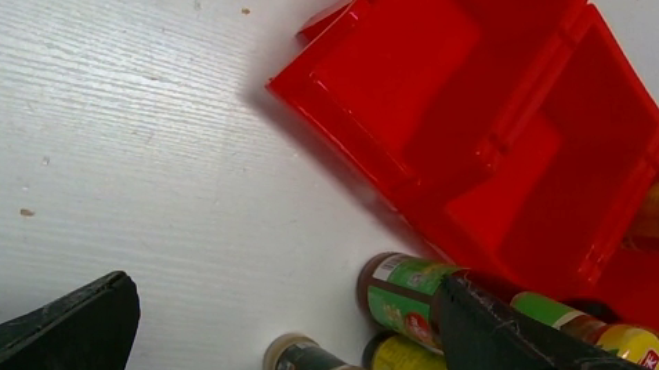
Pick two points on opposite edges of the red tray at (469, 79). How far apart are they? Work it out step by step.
True span ≈ 18.4 cm
Edges: (425, 238), (616, 40)
Apparent span = sqrt((616 - 425)^2 + (238 - 40)^2) = 275 px
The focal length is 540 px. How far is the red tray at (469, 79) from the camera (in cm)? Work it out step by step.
Depth = focal length * true span / apparent span = 540 * 18.4 / 275 = 36.1 cm
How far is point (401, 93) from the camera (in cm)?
38.3
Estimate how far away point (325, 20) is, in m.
0.295
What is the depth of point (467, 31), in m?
0.402
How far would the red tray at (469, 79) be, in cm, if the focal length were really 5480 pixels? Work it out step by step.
Depth = focal length * true span / apparent span = 5480 * 18.4 / 275 = 366.7 cm
